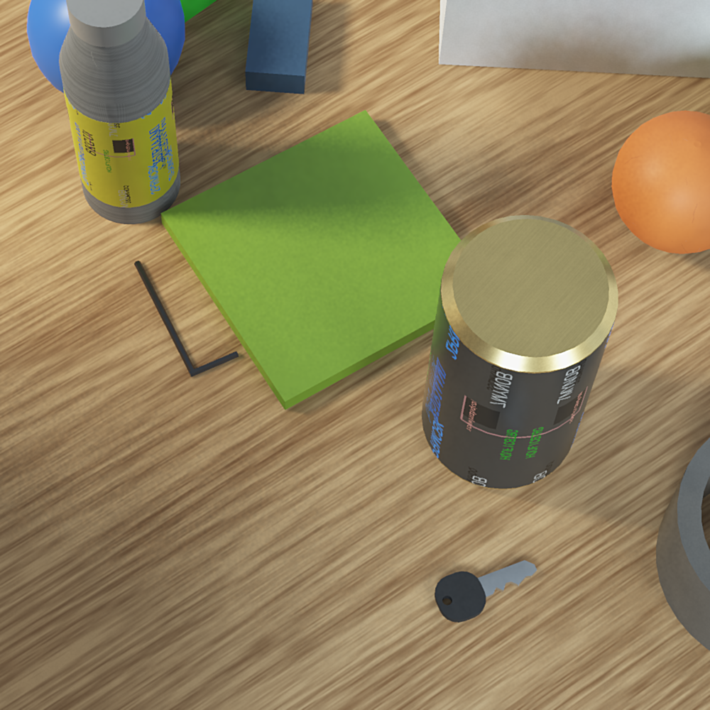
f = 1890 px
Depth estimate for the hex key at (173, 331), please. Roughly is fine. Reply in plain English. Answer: Depth: 82 centimeters.
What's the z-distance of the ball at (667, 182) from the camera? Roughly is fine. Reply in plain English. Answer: Roughly 80 centimeters.
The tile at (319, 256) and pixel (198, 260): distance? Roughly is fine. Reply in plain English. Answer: 5 centimeters
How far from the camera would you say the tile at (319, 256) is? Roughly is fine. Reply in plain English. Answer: I'd estimate 83 centimeters.
